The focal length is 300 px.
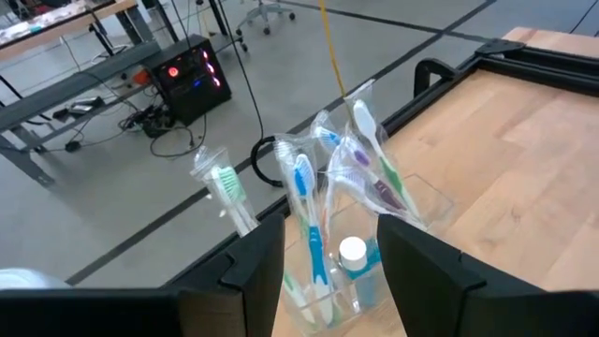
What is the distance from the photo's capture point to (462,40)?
221.7 centimetres

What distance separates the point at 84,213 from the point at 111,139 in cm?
77.0

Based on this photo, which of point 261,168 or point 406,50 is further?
point 406,50

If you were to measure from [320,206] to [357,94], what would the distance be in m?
0.095

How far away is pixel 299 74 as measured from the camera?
7.947 feet

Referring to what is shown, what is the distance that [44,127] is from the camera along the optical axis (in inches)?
88.99

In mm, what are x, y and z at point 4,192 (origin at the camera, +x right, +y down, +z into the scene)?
(-2176, 152, 2194)

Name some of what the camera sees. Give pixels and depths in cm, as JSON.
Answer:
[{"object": "blue white-capped tube", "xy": [353, 255], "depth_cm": 25.3}]

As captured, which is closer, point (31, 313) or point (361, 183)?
point (31, 313)

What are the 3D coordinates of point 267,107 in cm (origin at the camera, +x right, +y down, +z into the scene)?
(-25.1, -46.5, 219.4)

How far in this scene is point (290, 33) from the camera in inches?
119.59

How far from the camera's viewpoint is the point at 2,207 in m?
2.067

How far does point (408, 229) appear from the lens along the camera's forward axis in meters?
0.090

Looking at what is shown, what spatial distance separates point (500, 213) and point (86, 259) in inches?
74.27

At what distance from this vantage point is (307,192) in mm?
228

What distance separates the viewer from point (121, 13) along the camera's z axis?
214.8 cm

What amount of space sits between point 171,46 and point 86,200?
3.905 ft

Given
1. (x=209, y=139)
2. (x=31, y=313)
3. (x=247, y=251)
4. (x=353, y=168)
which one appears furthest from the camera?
(x=209, y=139)
